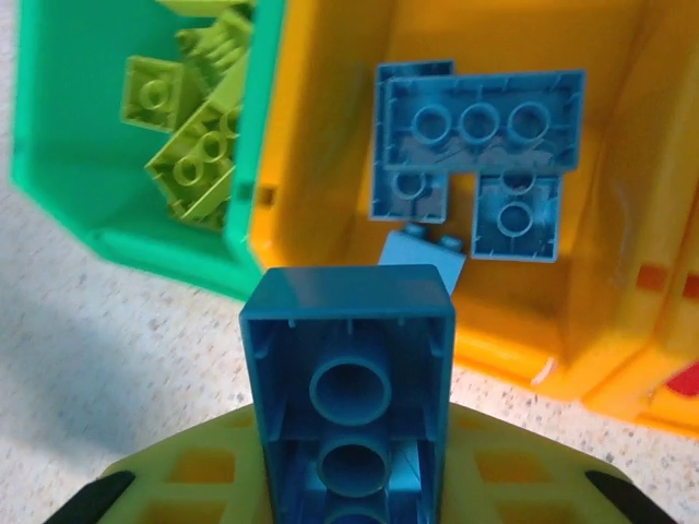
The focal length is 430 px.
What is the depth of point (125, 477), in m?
0.062
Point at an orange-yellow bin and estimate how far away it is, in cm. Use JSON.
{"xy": [549, 328], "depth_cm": 17.1}
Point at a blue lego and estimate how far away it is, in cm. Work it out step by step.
Location: (351, 344)
Edges: (253, 394), (448, 394)
Size in pixels = 448 - 253 = 195 px
Physical size ≈ 2.9 cm
Distance = focal length * physical size / size in pixels = 430 * 2.9 / 195 = 6.4 cm
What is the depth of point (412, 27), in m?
0.191
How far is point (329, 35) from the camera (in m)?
0.140
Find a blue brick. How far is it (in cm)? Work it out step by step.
Location: (518, 202)
Edges: (474, 212), (558, 218)
Size in pixels = sqrt((558 - 474)^2 + (218 - 212)^2) = 84 px
Physical size ≈ 3.1 cm
Distance = focal length * physical size / size in pixels = 430 * 3.1 / 84 = 15.9 cm
